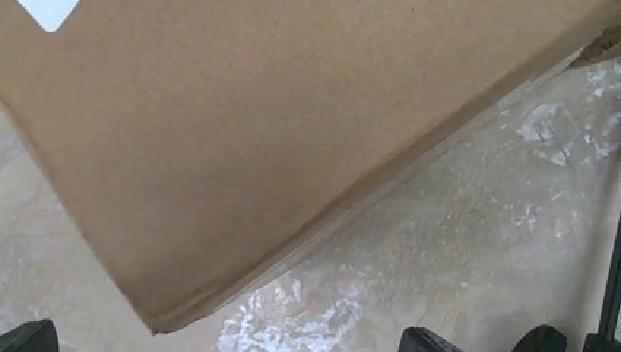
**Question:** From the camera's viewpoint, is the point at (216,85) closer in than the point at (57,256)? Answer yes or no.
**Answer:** yes

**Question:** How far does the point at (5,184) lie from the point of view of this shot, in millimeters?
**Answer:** 302

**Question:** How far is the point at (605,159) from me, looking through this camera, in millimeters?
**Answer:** 252

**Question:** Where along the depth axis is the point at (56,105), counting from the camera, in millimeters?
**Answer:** 154

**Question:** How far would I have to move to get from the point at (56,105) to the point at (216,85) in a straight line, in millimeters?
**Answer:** 43

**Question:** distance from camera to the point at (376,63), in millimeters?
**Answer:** 137

